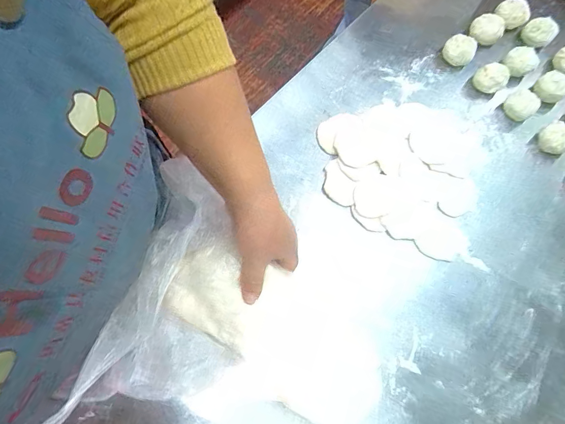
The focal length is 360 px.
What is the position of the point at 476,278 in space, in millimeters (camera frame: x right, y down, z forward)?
(232, 79, 431)

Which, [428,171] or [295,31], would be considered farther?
[295,31]

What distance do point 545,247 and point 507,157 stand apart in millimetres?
122

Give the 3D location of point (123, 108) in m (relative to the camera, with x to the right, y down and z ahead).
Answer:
(-0.097, -0.063, 0.219)

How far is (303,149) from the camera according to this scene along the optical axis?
47.1 cm

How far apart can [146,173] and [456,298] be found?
1.204 feet

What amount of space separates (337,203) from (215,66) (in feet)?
0.766

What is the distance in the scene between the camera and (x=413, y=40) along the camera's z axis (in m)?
0.511

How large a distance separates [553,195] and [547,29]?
0.220 m

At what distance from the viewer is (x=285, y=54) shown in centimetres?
141.2

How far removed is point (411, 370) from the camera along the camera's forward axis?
40.6 cm

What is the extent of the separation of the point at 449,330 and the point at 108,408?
0.389 meters

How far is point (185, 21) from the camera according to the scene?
0.861 feet

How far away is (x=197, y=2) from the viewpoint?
10.48 inches

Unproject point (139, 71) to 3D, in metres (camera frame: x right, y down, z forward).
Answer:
(-0.107, -0.106, 0.272)

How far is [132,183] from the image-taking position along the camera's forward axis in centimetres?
24.5

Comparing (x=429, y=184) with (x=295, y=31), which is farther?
(x=295, y=31)

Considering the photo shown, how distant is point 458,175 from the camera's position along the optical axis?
45.5 centimetres

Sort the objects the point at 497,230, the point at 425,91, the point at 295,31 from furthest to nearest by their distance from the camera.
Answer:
the point at 295,31 > the point at 425,91 > the point at 497,230

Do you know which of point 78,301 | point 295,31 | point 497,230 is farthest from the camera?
point 295,31

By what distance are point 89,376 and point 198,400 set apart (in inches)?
5.28

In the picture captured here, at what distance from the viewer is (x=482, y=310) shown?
42.1 cm

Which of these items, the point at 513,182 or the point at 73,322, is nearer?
the point at 73,322
